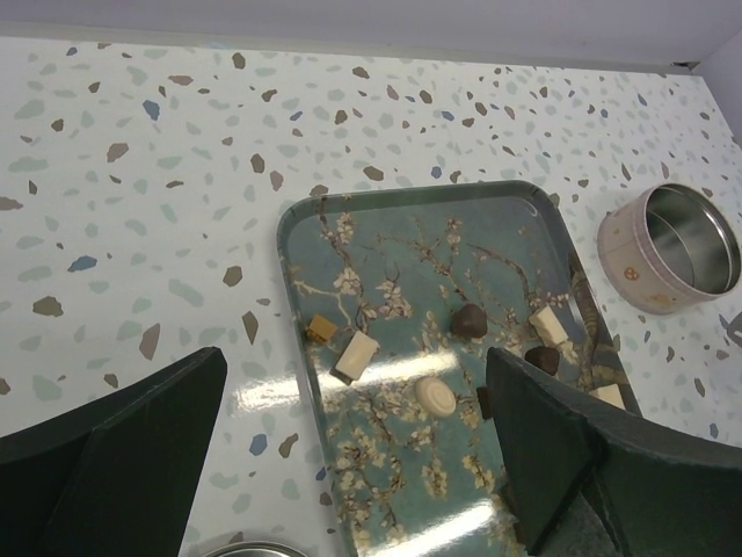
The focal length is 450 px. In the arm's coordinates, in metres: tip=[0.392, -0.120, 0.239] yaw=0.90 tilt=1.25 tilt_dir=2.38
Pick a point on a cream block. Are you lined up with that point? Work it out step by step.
Cream block: pixel (356, 356)
Spot straight below the gripper: (281, 421)
Error right in the picture ≈ 0.053 m
Error up in the picture ≈ 0.049 m
Picture right, in the arm's axes = (cos(yaw), sin(yaw)) = (cos(0.90), sin(0.90)) = (0.622, 0.783)
Picture up, in the arm's axes = (-sin(yaw), cos(yaw)) = (-0.783, 0.622)
Move = error right * picture right + error up * picture up = 0.053 * (0.622, 0.783) + 0.049 * (-0.783, 0.622) = (-0.005, 0.072) m
New position = tip + move = (0.392, -0.120) + (-0.005, 0.072) = (0.387, -0.048) m
Distance to move = sqrt((-0.005)^2 + 0.072^2) = 0.072 m
Lined up (within 0.02 m)? 0.072 >= 0.02, so no
